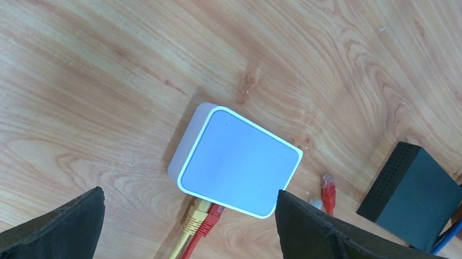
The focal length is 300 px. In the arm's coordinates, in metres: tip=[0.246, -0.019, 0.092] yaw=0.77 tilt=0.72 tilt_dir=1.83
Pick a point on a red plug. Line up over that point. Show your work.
Red plug: pixel (329, 192)
Going straight down, the gripper lands at: (142, 154)
Gap right in the picture ≈ 0.197 m
Gap up in the picture ≈ -0.057 m
Picture right, in the arm's axes = (cos(yaw), sin(yaw)) = (cos(0.77), sin(0.77)) = (0.718, 0.696)
Picture up, in the arm's axes = (-sin(yaw), cos(yaw)) = (-0.696, 0.718)
Move = gap right × picture right + gap up × picture up = 0.197 × (0.718, 0.696) + (-0.057) × (-0.696, 0.718) = (0.181, 0.096) m
New position = tip + move = (0.246, -0.019) + (0.181, 0.096) = (0.427, 0.077) m
Distance to move = √(0.181² + 0.096²) = 0.205 m
Lined up to begin with (within 0.02 m)? 0.205 ≥ 0.02, so no
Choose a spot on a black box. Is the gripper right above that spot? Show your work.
Black box: pixel (411, 201)
Going straight down, the gripper lands at: (142, 154)
Gap right in the picture ≈ 0.319 m
Gap up in the picture ≈ -0.081 m
Picture right, in the arm's axes = (cos(yaw), sin(yaw)) = (cos(0.77), sin(0.77)) = (0.718, 0.696)
Picture up, in the arm's axes = (-sin(yaw), cos(yaw)) = (-0.696, 0.718)
Move = gap right × picture right + gap up × picture up = 0.319 × (0.718, 0.696) + (-0.081) × (-0.696, 0.718) = (0.285, 0.164) m
New position = tip + move = (0.246, -0.019) + (0.285, 0.164) = (0.531, 0.145) m
Distance to move = √(0.285² + 0.164²) = 0.329 m
Lined up (within 0.02 m)? 0.329 ≥ 0.02, so no
